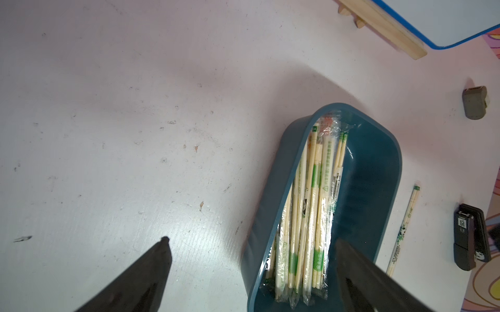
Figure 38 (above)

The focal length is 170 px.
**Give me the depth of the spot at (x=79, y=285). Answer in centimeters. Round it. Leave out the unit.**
17

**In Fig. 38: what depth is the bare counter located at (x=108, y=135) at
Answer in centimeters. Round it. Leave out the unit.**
16

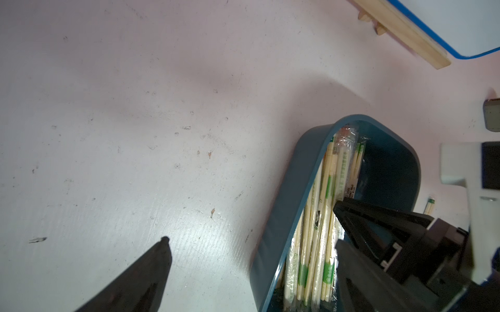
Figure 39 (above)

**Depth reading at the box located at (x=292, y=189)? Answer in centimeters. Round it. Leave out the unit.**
19

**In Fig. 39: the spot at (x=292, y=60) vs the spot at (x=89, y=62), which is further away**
spot at (x=292, y=60)

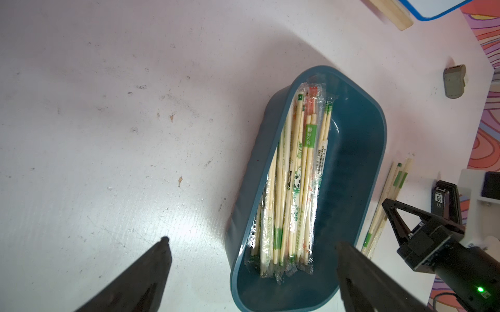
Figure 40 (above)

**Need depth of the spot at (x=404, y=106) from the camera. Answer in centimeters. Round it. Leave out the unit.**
34

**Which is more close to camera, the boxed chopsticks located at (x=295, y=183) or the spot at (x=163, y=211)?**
spot at (x=163, y=211)

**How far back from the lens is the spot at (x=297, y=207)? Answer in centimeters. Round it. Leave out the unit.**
23

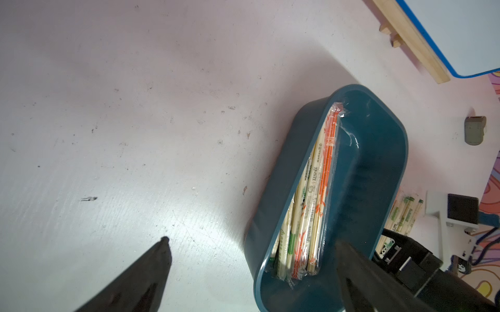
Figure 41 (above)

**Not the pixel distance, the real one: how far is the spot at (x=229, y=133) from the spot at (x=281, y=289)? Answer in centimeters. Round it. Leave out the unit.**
20

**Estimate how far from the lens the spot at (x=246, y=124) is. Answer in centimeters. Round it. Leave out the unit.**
20

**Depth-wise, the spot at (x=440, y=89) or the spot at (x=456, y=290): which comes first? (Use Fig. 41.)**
spot at (x=456, y=290)

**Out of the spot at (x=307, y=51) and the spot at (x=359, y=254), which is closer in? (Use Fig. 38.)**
spot at (x=359, y=254)

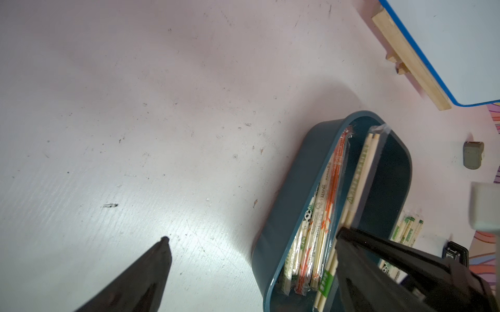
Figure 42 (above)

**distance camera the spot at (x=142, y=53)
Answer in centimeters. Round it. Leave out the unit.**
16

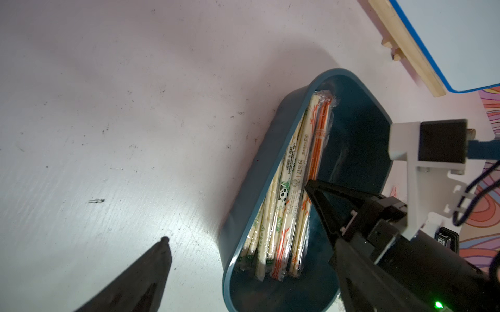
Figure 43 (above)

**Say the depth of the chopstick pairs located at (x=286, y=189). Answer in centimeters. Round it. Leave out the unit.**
23

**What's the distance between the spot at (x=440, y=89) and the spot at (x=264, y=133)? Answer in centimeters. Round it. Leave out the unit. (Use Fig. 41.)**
42

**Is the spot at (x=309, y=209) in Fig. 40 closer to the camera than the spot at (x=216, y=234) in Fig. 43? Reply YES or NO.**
NO.

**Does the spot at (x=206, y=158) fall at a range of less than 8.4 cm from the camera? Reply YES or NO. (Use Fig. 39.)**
NO.

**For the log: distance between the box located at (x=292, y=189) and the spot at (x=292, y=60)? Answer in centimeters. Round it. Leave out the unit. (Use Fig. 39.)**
14

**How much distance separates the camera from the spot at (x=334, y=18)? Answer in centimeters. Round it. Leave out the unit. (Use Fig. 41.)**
23

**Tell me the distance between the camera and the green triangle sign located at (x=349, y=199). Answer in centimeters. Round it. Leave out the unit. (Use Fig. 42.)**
19

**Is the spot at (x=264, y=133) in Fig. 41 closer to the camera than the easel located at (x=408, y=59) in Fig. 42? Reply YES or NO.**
YES.

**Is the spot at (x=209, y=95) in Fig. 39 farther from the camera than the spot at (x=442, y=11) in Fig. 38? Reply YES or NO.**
NO.

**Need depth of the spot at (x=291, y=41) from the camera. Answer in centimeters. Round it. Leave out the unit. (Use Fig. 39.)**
21

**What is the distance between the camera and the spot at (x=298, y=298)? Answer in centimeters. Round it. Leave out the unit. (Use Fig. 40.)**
21

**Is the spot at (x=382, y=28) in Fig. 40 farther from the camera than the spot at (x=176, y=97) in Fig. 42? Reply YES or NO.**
YES.

